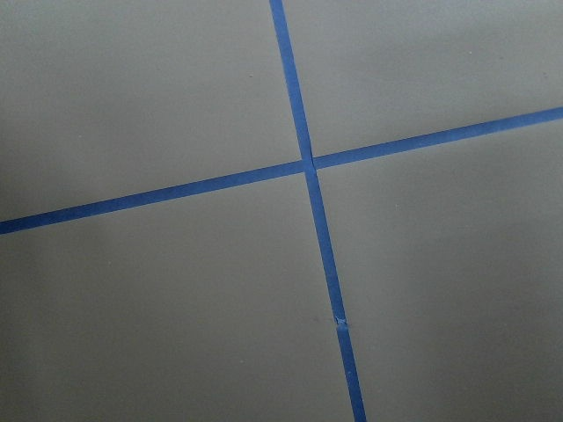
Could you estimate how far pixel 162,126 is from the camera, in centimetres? Approximately 33 cm.
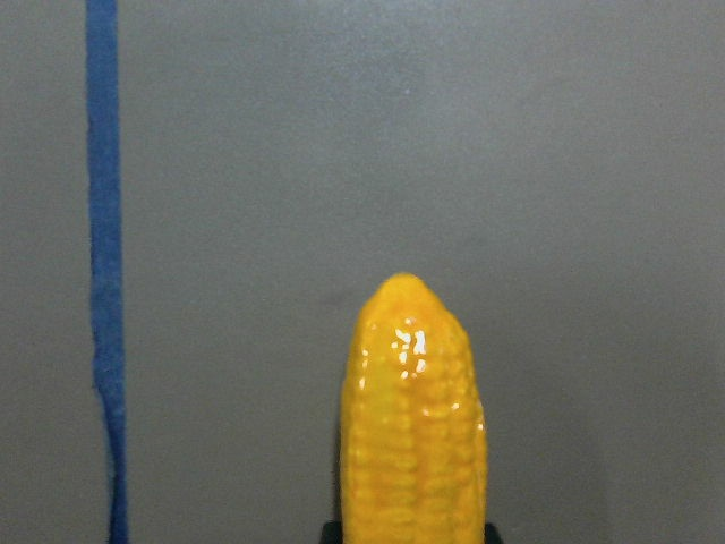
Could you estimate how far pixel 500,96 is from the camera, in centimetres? Approximately 17 cm.
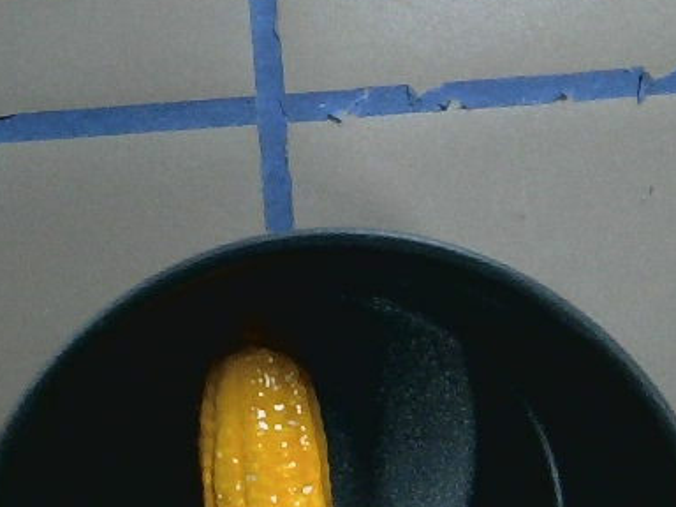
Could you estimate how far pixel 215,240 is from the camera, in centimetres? Approximately 27 cm.
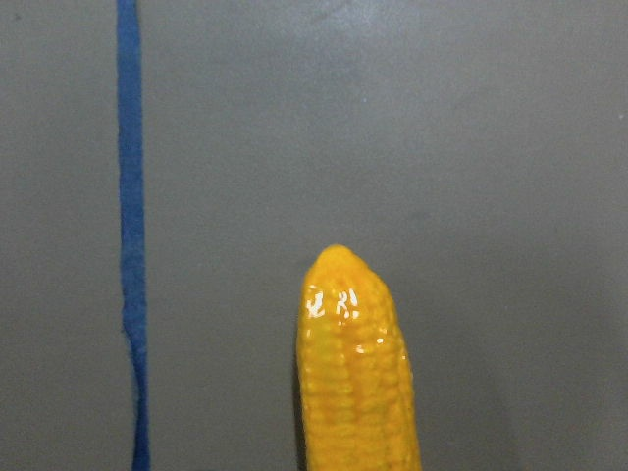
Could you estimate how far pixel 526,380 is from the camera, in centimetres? Approximately 18 cm.
